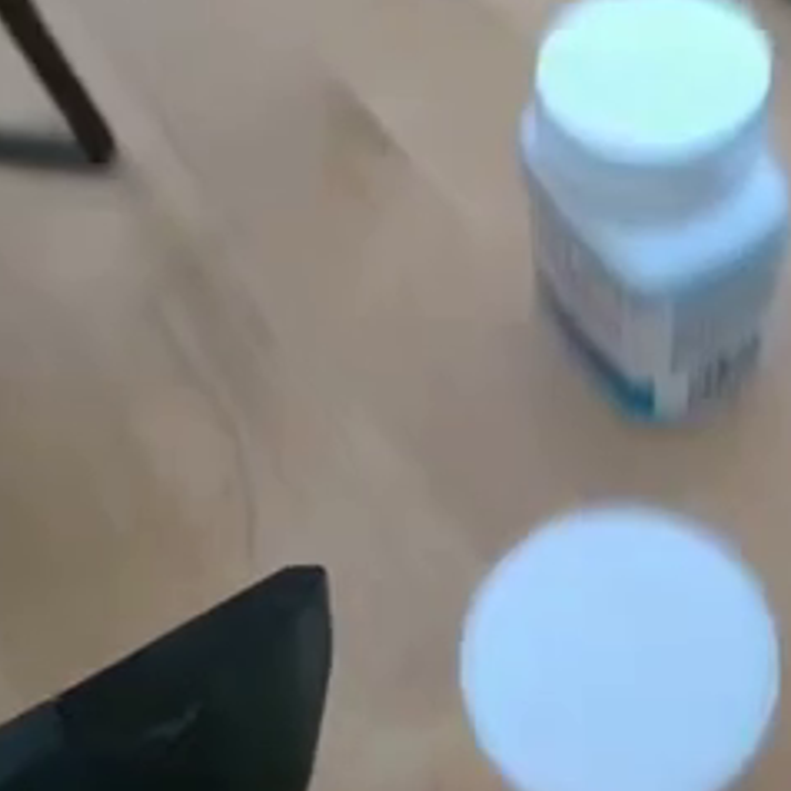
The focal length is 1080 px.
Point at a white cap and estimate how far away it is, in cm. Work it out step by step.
Pixel: (619, 646)
Endpoints: (463, 668), (776, 668)
Size in the image = 776 - 463 = 313 px
Physical size ≈ 4.3 cm
Distance = focal length × physical size / size in the image = 1080 × 4.3 / 313 = 14.8 cm
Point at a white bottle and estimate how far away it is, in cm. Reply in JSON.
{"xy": [656, 184], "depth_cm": 17.3}
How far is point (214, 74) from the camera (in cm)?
29.9
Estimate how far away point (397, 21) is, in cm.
30.3
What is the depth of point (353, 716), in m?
0.215
